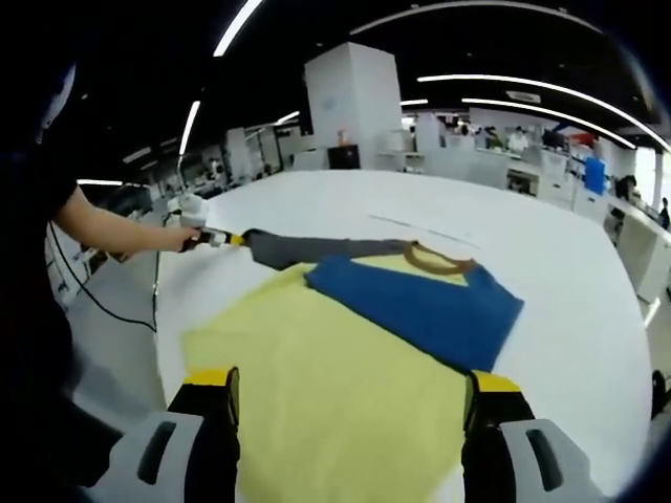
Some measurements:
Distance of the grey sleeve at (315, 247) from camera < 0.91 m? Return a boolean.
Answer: True
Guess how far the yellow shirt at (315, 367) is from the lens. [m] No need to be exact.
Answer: Around 0.22 m.
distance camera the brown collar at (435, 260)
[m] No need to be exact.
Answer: Around 0.36 m.
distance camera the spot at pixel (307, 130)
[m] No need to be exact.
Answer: Around 3.08 m.
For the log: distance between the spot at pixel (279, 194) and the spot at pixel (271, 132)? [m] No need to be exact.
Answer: Around 5.47 m.
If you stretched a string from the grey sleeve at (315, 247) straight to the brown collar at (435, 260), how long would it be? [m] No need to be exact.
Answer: Around 0.24 m.
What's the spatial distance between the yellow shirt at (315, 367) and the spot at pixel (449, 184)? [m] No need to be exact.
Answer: Around 0.89 m.
